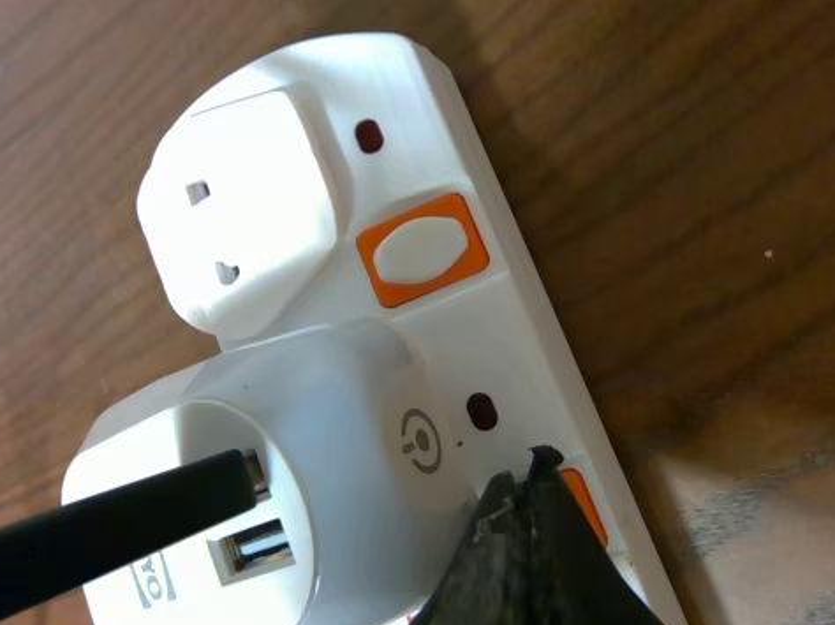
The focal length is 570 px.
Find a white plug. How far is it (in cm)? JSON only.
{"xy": [235, 203], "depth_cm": 11.2}
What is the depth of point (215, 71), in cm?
14.9
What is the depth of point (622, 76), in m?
0.111
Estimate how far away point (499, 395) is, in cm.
10.2
